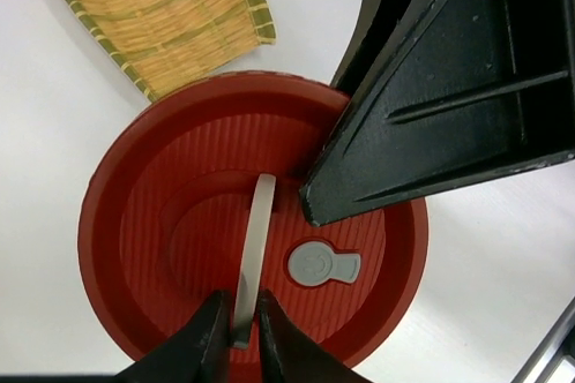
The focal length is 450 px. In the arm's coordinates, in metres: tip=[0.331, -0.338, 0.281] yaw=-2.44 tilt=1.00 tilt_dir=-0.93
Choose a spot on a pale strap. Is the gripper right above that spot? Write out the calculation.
Pale strap: at (255, 241)
Where the gripper would land: (240, 299)
Offset right in the image ≈ 0.003 m
Offset up in the image ≈ 0.017 m
Image right, in the arm's axes = (cos(yaw), sin(yaw)) = (cos(-2.44), sin(-2.44)) = (-0.764, -0.645)
Image up, in the arm's axes = (-sin(yaw), cos(yaw)) = (0.645, -0.764)
Move = offset right × image right + offset up × image up = 0.003 × (-0.764, -0.645) + 0.017 × (0.645, -0.764) = (0.009, -0.015) m
Target = tip + move = (0.331, -0.338) + (0.009, -0.015) = (0.340, -0.353) m
Distance to move = √(0.009² + (-0.015)²) = 0.017 m
Lined up (within 0.02 m)? 0.017 < 0.02, so yes
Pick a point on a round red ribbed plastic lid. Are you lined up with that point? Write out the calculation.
Round red ribbed plastic lid: at (140, 207)
Where the gripper would land: (240, 299)
Offset right in the image ≈ -0.034 m
Offset up in the image ≈ 0.030 m
Image right, in the arm's axes = (cos(yaw), sin(yaw)) = (cos(-2.44), sin(-2.44)) = (-0.764, -0.645)
Image up, in the arm's axes = (-sin(yaw), cos(yaw)) = (0.645, -0.764)
Move = offset right × image right + offset up × image up = -0.034 × (-0.764, -0.645) + 0.030 × (0.645, -0.764) = (0.045, -0.001) m
Target = tip + move = (0.331, -0.338) + (0.045, -0.001) = (0.376, -0.339) m
Distance to move = √(0.045² + (-0.001)²) = 0.045 m
Lined up (within 0.02 m)? 0.045 ≥ 0.02, so no
